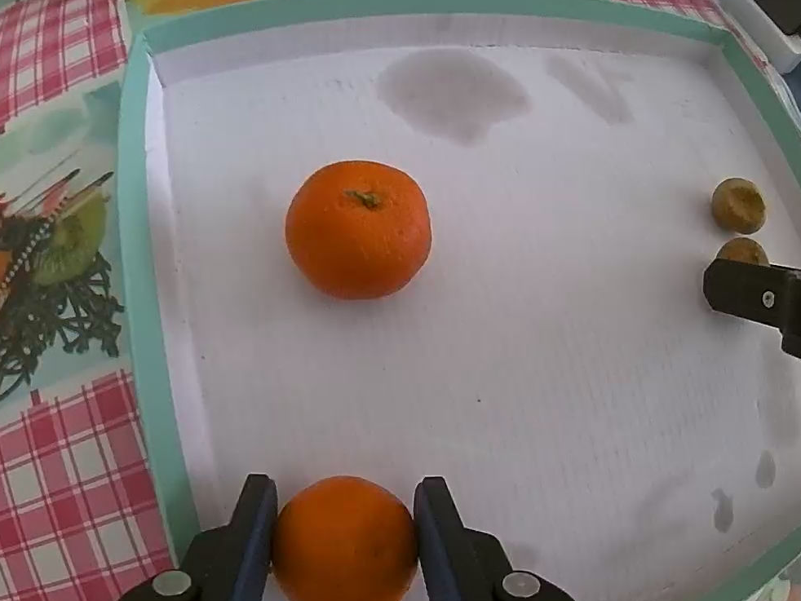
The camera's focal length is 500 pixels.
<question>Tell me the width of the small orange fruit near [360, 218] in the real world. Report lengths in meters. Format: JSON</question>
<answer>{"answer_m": 0.037}</answer>
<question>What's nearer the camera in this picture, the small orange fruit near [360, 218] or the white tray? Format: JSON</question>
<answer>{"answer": "small orange fruit"}</answer>
